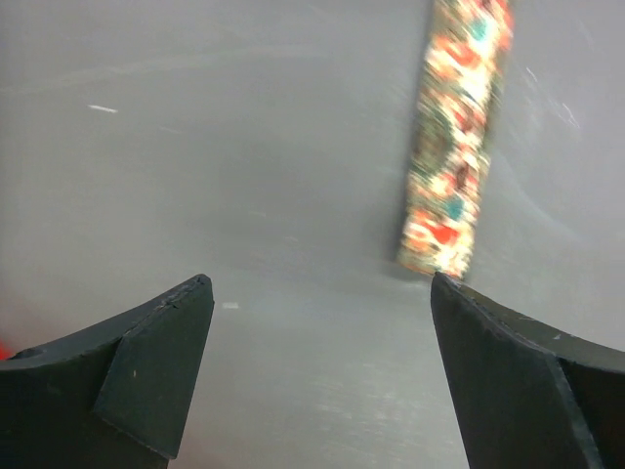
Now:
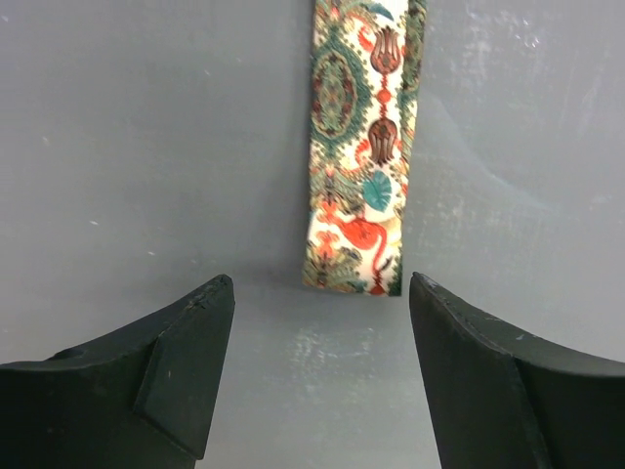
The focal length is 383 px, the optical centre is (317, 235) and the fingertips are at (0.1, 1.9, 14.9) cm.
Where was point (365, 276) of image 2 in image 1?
[441, 262]
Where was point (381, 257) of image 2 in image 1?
[454, 251]
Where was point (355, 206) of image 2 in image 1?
[438, 216]
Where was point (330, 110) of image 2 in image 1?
[426, 153]
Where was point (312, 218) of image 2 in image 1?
[407, 220]
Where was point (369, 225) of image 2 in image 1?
[447, 229]
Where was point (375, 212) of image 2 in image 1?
[452, 221]
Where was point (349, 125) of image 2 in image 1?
[438, 164]
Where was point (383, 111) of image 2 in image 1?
[463, 157]
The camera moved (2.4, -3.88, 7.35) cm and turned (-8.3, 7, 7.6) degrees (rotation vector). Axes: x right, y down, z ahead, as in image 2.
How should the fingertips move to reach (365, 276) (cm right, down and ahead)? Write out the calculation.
Same point in image 1: (441, 262)
Lens distortion: small
Without the rotation = (441, 262) rotated by (8.3, -7, -7.6) degrees = (390, 193)
Shift in y = 193 - 276 = -83 px
Pixels from centre = 193 - 235 = -42 px
Depth = (focal length * move down - pixels from centre * move ahead) / shift = (383 * (-3.88) - (-42) * 7.35) / (-83) = (-1486.04 - (-308.7)) / (-83) = -1177.34 / (-83) = 14.2 cm
Right of the camera = (x - centre x) * depth / focal length = (365 - 317) * 14.2 / 383 = 1.8 cm
Down from the camera = (y - centre y) * depth / focal length = (276 - 235) * 14.2 / 383 = 1.5 cm
Offset = (right, down, depth) - fingertips = (1.8, 1.5, 14.2) - (0.1, 1.9, 14.9) = (1.7, -0.4, -0.7) cm
Would closing now pinch that exact spot? yes
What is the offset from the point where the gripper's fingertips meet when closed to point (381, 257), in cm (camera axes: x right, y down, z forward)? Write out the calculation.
Same point in image 1: (454, 251)
Lens distortion: small
Without the rotation = (454, 251) rotated by (8.3, -7, -7.6) degrees = (401, 181)
Shift in y = 181 - 257 = -76 px
Pixels from centre = 181 - 235 = -54 px
Depth = (focal length * move down - pixels from centre * move ahead) / shift = (383 * (-3.88) - (-54) * 7.35) / (-76) = (-1486.04 - (-396.9)) / (-76) = -1089.14 / (-76) = 14.3 cm
Right of the camera = (x - centre x) * depth / focal length = (381 - 317) * 14.3 / 383 = 2.4 cm
Down from the camera = (y - centre y) * depth / focal length = (257 - 235) * 14.3 / 383 = 0.8 cm
Offset = (right, down, depth) - fingertips = (2.4, 0.8, 14.3) - (0.1, 1.9, 14.9) = (2.3, -1.1, -0.6) cm
Would closing now pinch that exact spot? maybe
